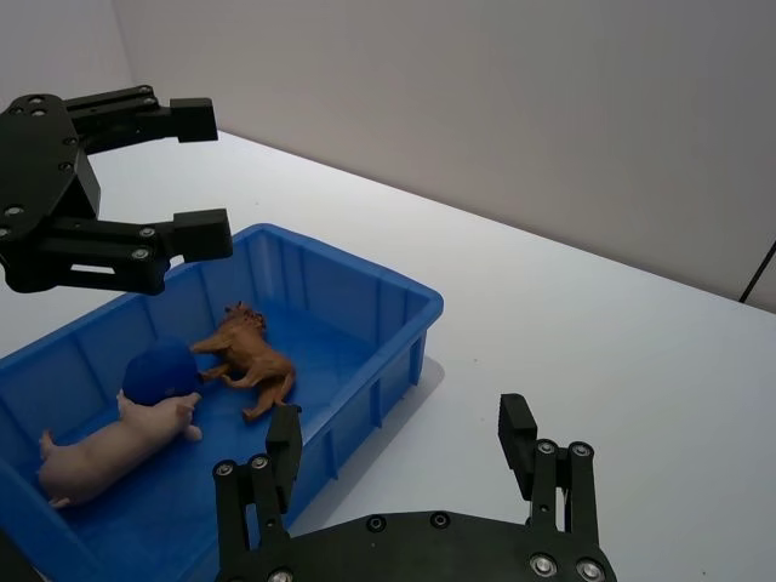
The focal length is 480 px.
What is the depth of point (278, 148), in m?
0.711
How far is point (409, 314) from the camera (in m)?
0.342
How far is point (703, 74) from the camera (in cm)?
38.8
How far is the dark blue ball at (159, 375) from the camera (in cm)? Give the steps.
Actual size ≈ 3.6 cm
Edges: (151, 347), (166, 397)
Size in pixels = √((166 − 151)² + (397 − 347)²) = 52 px
Depth = focal length × actual size / size in pixels = 480 × 3.6 / 52 = 33.2 cm
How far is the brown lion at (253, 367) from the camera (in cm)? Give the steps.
Actual size ≈ 7.0 cm
Edges: (217, 330), (284, 398)
Size in pixels = √((284 − 217)² + (398 − 330)²) = 95 px
Depth = focal length × actual size / size in pixels = 480 × 7.0 / 95 = 35.4 cm
